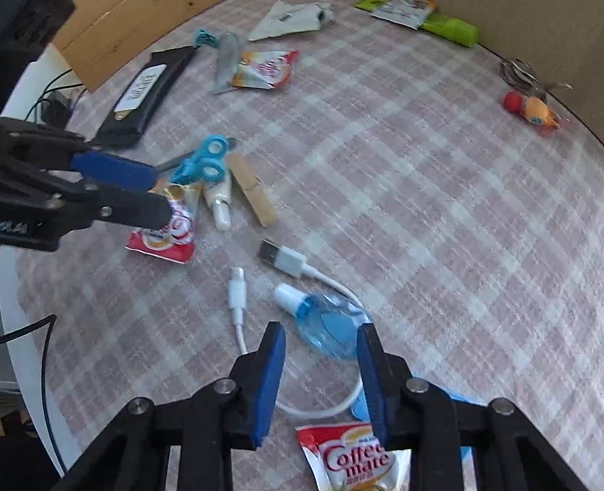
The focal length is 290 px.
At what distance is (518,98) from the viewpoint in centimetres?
17.5

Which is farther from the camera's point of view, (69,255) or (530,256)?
(69,255)

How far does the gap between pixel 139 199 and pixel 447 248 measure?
172 millimetres

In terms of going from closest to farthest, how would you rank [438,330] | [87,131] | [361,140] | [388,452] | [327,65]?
1. [388,452]
2. [438,330]
3. [361,140]
4. [327,65]
5. [87,131]

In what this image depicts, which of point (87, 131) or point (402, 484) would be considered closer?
point (402, 484)

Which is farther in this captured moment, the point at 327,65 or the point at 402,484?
the point at 327,65

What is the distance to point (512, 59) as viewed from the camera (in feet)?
0.597

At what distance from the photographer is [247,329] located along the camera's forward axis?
16.5 centimetres

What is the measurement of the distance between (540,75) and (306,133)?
0.835 feet

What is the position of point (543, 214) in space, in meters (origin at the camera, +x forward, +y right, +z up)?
(0.156, 0.171, 0.024)

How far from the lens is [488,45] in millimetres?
210

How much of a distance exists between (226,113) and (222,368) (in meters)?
0.195

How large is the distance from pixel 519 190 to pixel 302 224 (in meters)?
0.157

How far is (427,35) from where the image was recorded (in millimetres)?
230

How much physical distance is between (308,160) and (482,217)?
0.402ft

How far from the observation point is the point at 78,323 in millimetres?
185

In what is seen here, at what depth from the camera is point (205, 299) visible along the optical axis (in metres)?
0.175

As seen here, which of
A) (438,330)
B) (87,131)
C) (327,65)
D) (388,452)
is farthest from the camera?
(87,131)

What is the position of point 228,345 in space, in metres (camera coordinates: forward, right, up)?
(0.163, -0.044, -0.059)

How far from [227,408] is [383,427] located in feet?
0.141

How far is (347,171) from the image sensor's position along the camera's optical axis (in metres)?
0.187

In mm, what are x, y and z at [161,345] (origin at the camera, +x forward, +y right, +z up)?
(169, -93, -65)

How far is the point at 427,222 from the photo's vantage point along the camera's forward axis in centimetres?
16.8
